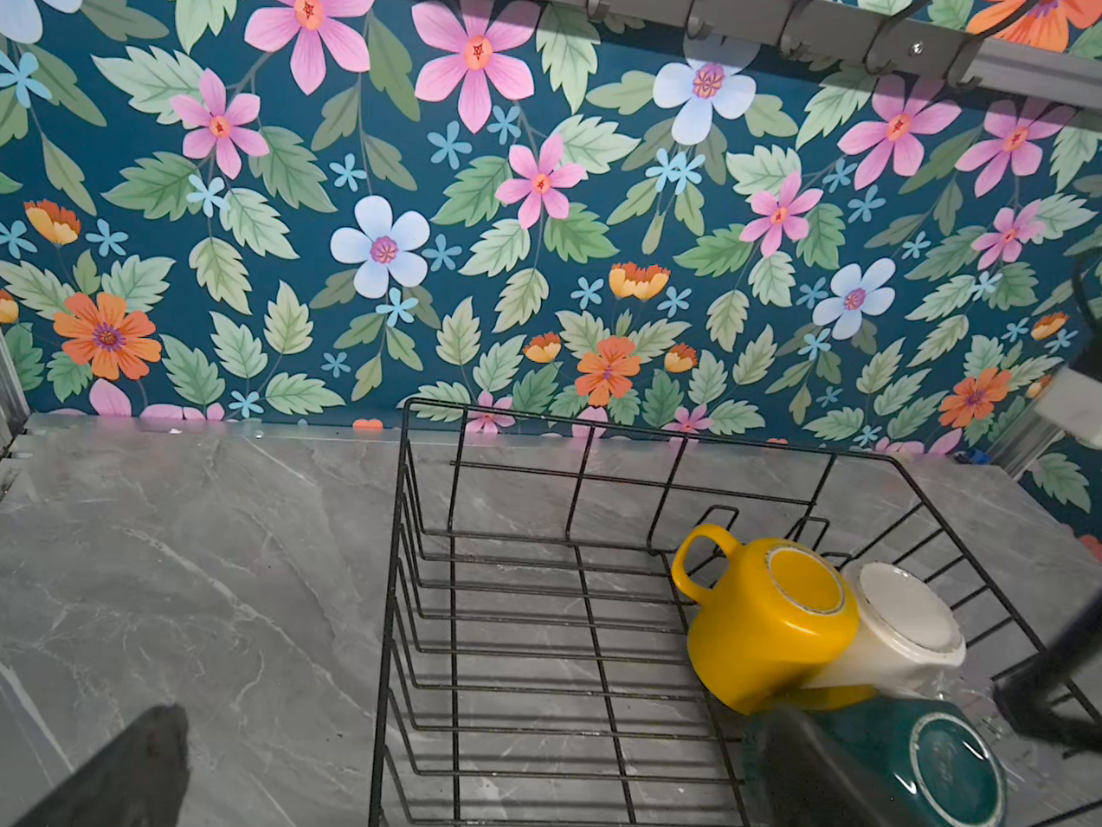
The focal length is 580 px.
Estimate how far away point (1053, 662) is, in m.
0.204
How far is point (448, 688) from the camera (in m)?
0.413
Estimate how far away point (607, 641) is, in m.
0.470
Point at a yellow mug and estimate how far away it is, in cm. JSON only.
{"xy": [776, 621], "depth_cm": 36.7}
